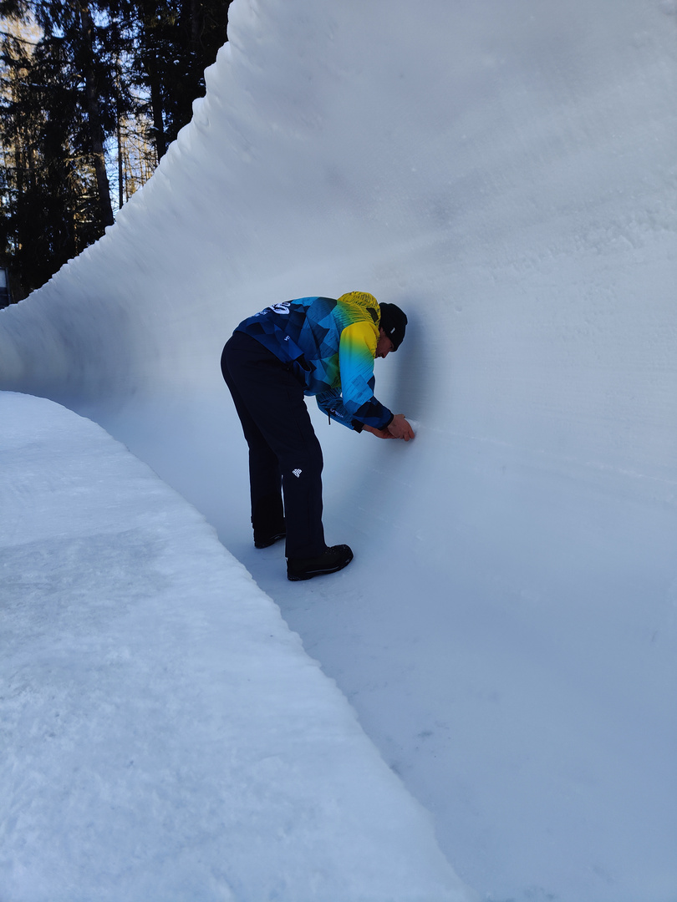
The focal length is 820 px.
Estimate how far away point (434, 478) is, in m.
3.694
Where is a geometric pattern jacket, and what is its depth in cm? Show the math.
Position in the image: (328, 351)
Endpoints: (283, 302), (390, 421)
Apparent span = √((390 − 283)² + (421 − 302)²) = 160 px
Actual span ≈ 73.3 cm
Distance = focal length × actual span ÷ apparent span = 820 × 73.3 ÷ 160 = 375.7 cm
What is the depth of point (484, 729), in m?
2.629
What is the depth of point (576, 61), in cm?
280.4
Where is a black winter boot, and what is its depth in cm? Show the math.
Position in the image: (318, 563)
Endpoints: (287, 573), (352, 553)
Apparent span = √((352 − 287)² + (573 − 553)²) = 68 px
Actual span ≈ 30.5 cm
Distance = focal length × actual span ÷ apparent span = 820 × 30.5 ÷ 68 = 367.8 cm
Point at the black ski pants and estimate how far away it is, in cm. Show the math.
Position in the image: (277, 446)
Endpoints: (243, 331), (306, 555)
Apparent span = √((306 − 243)² + (555 − 331)²) = 233 px
Actual span ≈ 106.9 cm
Distance = focal length × actual span ÷ apparent span = 820 × 106.9 ÷ 233 = 376.2 cm
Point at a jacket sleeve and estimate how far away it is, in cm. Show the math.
Position in the image: (359, 379)
Endpoints: (353, 323), (363, 425)
Apparent span = √((363 − 353)² + (425 − 323)²) = 102 px
Actual span ≈ 44.8 cm
Distance = focal length × actual span ÷ apparent span = 820 × 44.8 ÷ 102 = 360.2 cm
